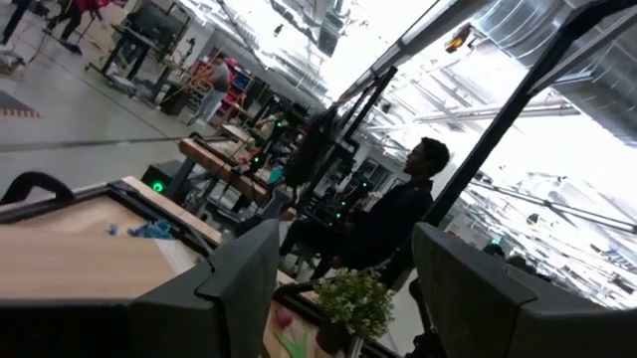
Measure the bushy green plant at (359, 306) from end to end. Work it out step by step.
Physical span ≈ 17.0 cm
Edge pixels: (337, 273), (379, 335)
Apparent span = sqrt((379 - 337)^2 + (335 - 273)^2) = 75 px
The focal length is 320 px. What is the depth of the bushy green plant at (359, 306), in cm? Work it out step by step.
Depth = focal length * physical span / apparent span = 320 * 17.0 / 75 = 72.5 cm
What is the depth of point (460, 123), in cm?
462.8
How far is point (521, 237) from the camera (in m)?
4.468
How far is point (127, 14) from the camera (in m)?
4.771
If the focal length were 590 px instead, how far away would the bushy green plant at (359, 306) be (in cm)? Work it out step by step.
Depth = focal length * physical span / apparent span = 590 * 17.0 / 75 = 133.7 cm
